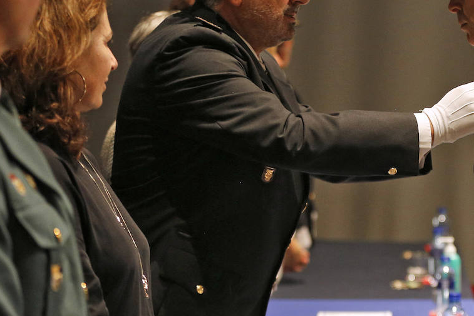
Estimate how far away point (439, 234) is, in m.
7.678
